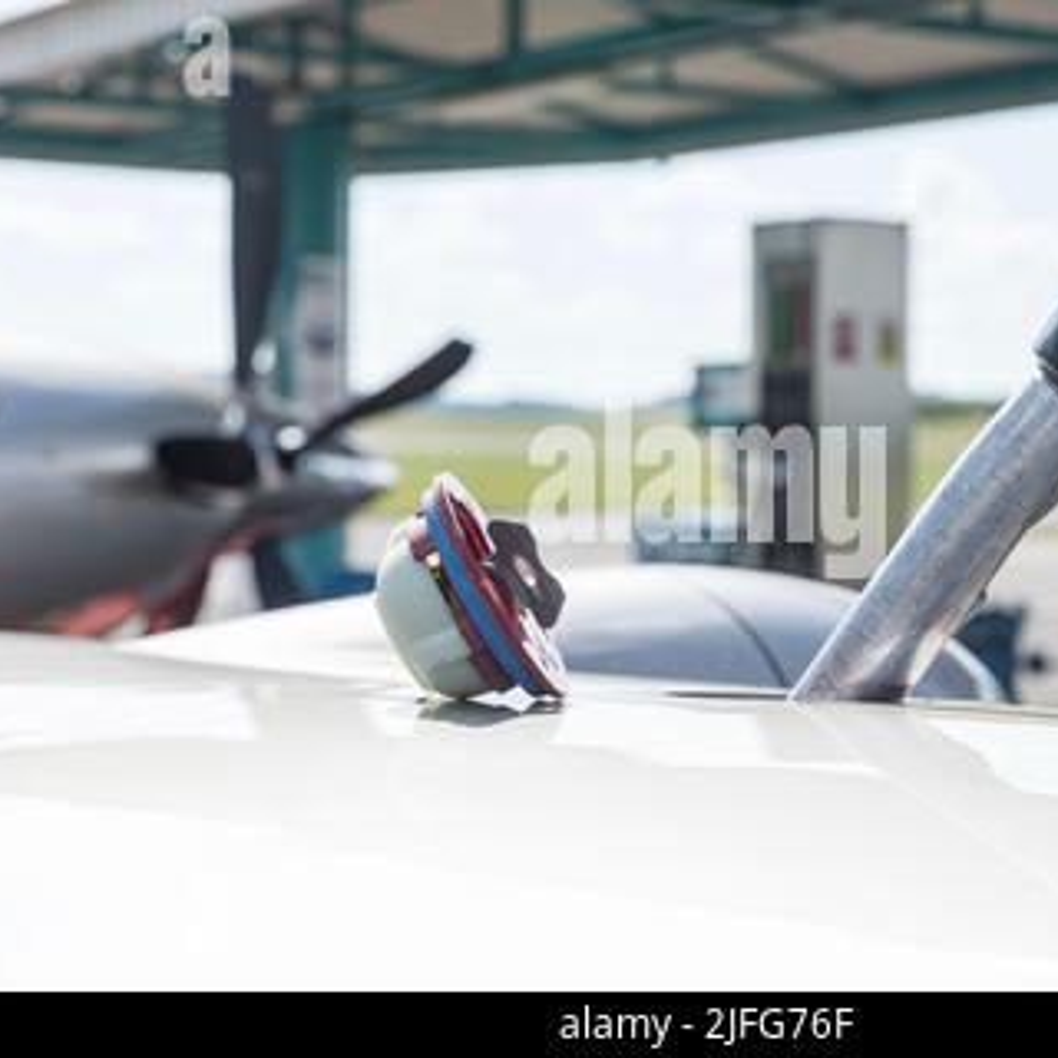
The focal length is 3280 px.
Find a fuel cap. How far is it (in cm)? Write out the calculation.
Location: (471, 600)
Edges: (424, 494), (533, 695)
Apparent size = sqrt((533 - 424)^2 + (695 - 494)^2) = 229 px
Real size ≈ 9.6 cm
Depth = focal length * real size / apparent size = 3280 * 9.6 / 229 = 137.5 cm
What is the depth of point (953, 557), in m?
1.345
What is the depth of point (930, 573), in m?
1.347
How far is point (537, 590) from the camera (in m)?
1.393
